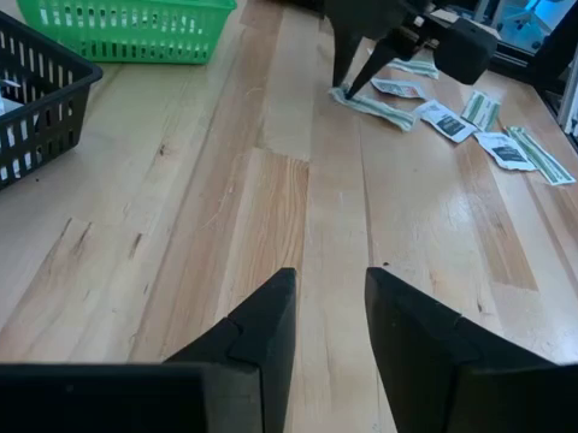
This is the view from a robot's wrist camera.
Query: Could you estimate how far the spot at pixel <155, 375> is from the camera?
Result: approx. 3.5 cm
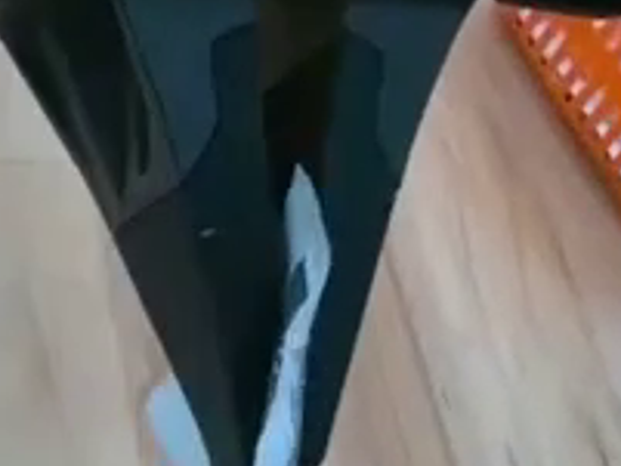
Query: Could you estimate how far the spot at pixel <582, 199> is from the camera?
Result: approx. 30.5 cm
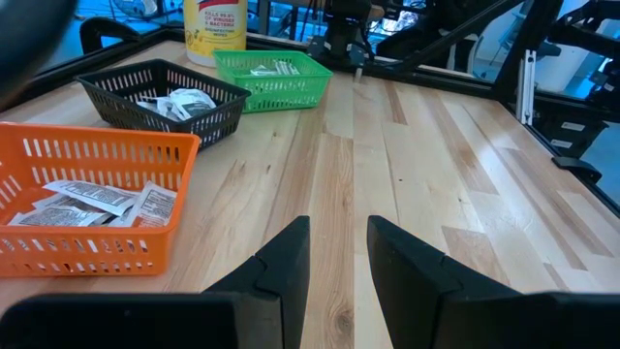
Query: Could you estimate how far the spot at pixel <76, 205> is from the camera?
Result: approx. 24.2 cm
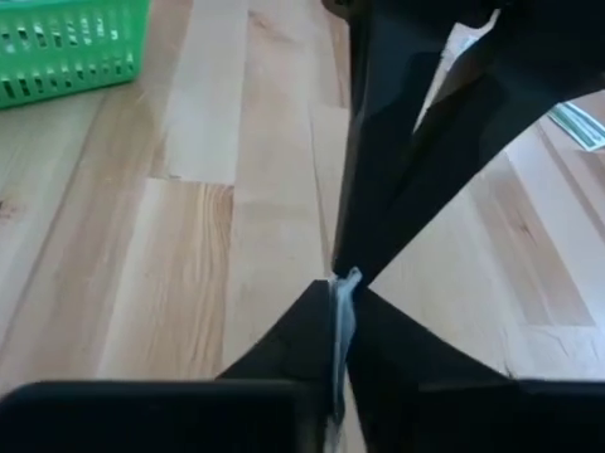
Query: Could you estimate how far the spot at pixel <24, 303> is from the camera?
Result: approx. 15.6 cm
